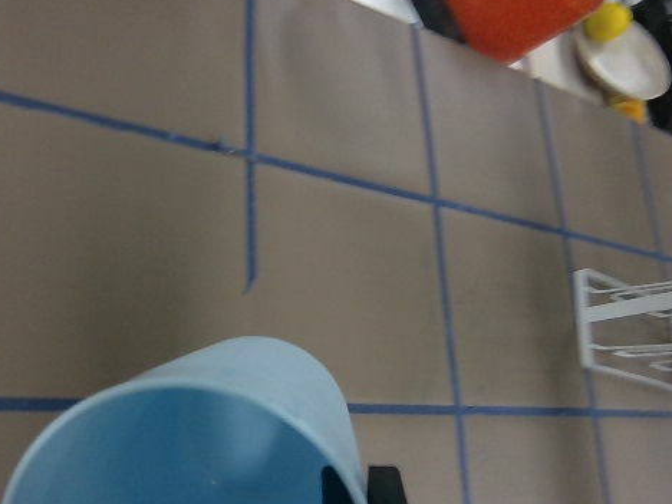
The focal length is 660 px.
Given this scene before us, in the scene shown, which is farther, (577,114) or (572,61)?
(572,61)

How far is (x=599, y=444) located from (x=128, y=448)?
732 mm

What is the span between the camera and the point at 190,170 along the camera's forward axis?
0.57 metres

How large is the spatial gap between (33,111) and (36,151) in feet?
0.11

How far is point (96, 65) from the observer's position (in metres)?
0.55

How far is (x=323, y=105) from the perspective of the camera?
0.69 metres

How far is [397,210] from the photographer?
713 millimetres

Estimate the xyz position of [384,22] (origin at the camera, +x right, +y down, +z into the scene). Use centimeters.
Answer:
(5.5, -26.3, 76.7)

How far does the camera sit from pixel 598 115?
0.95 meters

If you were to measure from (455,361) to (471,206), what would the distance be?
187mm

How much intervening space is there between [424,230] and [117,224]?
341 mm

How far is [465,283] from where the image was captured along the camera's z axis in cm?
74.3

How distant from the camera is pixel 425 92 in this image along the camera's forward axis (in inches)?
30.75

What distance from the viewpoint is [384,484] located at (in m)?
0.15

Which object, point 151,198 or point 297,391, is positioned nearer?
point 297,391

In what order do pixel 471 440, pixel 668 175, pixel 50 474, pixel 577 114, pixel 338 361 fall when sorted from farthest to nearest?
pixel 668 175 → pixel 577 114 → pixel 471 440 → pixel 338 361 → pixel 50 474

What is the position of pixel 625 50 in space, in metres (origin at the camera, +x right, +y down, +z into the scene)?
(0.461, -0.321, 1.083)

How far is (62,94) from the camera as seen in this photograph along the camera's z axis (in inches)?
20.56

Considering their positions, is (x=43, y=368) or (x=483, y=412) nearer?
(x=43, y=368)

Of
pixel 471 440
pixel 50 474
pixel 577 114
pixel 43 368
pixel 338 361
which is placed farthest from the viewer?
pixel 577 114

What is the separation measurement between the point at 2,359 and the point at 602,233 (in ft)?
2.46

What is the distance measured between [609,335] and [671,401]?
141 millimetres

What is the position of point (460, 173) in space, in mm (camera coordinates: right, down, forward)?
(144, -92, 782)
